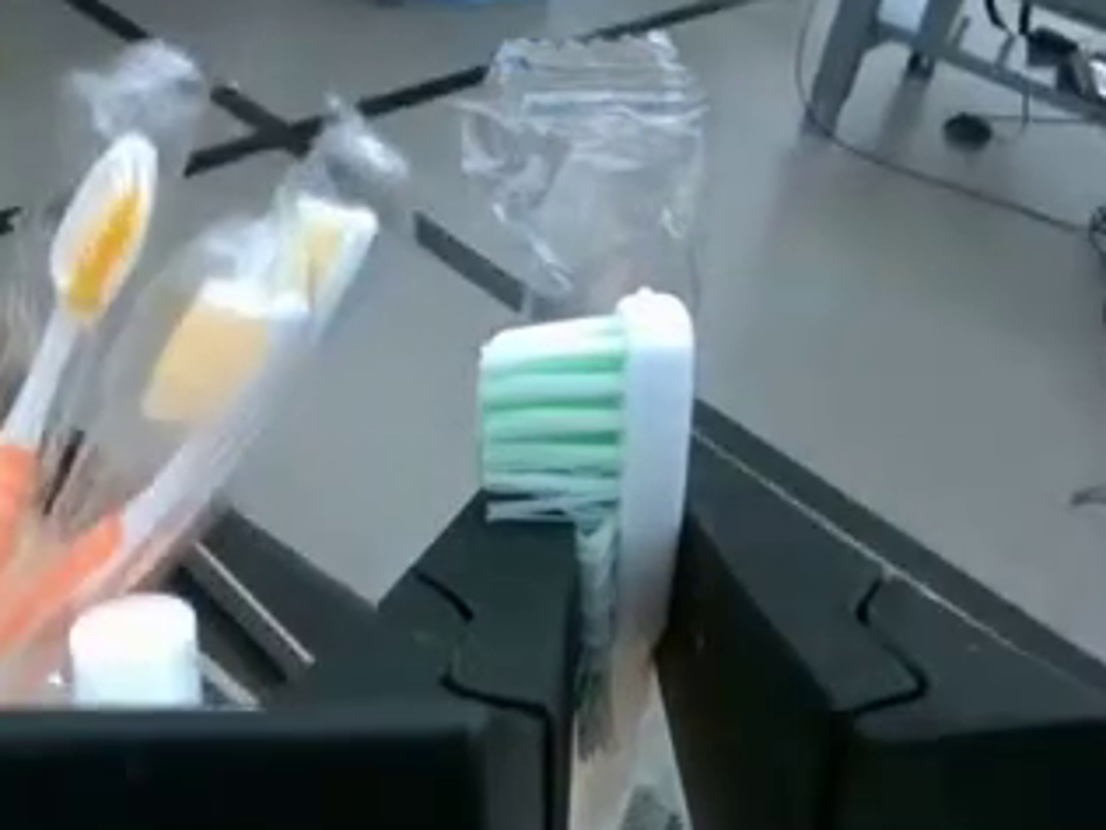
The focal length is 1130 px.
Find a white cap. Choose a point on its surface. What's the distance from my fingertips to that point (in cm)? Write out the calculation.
Where the fingertips would meet: pixel (604, 476), depth: about 10.9 cm
White cap: pixel (134, 667), depth: about 19.3 cm
Ahead = object depth - fingertip depth = 19.3 - 10.9 = 8.4 cm
Right of the fingertips: about -7.2 cm
Down from the fingertips: about 4.7 cm
Total distance = sqrt(ahead^2 + right^2 + down^2) = sqrt(8.4^2 + (-7.2)^2 + 4.7^2) = 12.0 cm
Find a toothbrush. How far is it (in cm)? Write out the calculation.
Location: (586, 379)
Edge pixels: (495, 520), (680, 520)
Size in the image = 680 - 495 = 185 px
Physical size: about 1.4 cm
Distance from the camera = focal length * physical size / size in the image = 1130 * 1.4 / 185 = 8.6 cm
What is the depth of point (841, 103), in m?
2.59
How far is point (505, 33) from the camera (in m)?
2.80
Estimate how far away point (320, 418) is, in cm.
160.3
